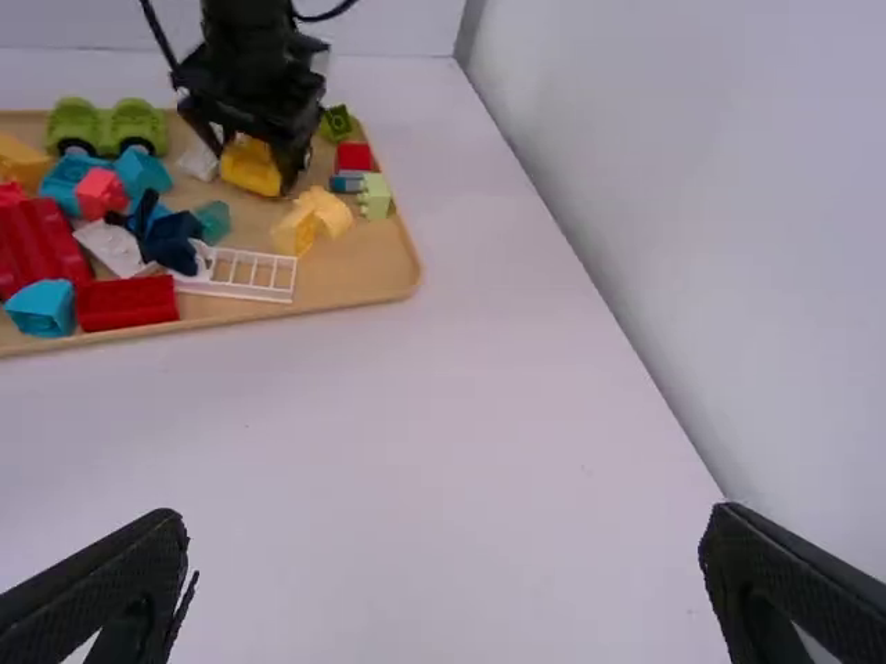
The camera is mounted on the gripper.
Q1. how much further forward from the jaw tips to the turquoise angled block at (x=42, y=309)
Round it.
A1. 26 cm

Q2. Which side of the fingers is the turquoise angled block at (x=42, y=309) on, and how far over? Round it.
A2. 27 cm to the left

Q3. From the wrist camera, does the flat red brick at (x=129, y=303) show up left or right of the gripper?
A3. left

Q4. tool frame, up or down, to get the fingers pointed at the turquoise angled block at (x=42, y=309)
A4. down

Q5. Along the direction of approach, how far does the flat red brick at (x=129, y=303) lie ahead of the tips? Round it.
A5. 29 cm

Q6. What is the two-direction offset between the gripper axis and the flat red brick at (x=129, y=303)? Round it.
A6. 23 cm to the left, then 7 cm down

